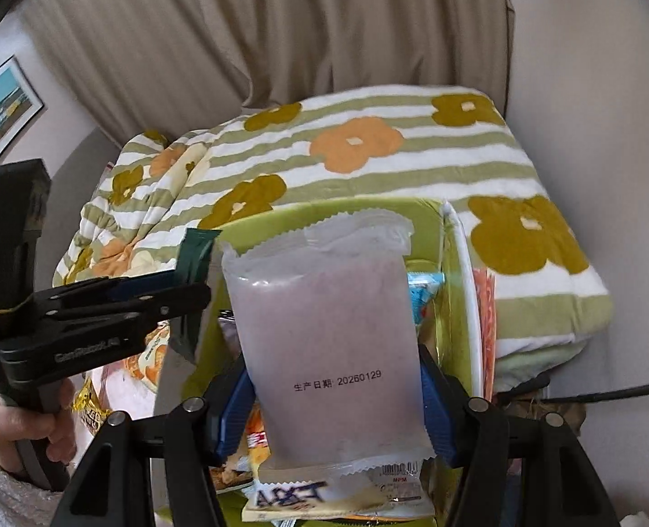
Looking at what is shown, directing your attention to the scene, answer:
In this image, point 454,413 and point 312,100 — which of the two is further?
point 312,100

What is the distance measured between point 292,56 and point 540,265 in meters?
1.197

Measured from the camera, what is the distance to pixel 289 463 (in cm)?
10.0

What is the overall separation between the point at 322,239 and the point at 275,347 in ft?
0.150

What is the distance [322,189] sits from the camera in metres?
0.724

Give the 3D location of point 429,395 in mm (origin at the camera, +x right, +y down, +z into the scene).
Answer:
(38, 48, 89)

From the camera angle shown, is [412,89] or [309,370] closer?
[309,370]

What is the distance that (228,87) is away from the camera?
1103mm

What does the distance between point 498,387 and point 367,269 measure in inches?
23.99

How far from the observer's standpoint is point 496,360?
41.9 centimetres

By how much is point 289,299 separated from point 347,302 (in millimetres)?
21

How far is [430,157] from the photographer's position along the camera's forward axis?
2.241ft

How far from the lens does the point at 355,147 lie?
78.4cm

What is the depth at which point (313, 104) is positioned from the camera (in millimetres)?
992

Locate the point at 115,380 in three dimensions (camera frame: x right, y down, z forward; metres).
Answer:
(-0.399, 0.214, 0.383)

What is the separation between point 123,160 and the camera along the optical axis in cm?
107.2

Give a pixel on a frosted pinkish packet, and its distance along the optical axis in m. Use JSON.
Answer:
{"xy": [327, 335], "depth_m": 0.098}

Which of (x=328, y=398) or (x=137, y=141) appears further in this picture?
(x=137, y=141)
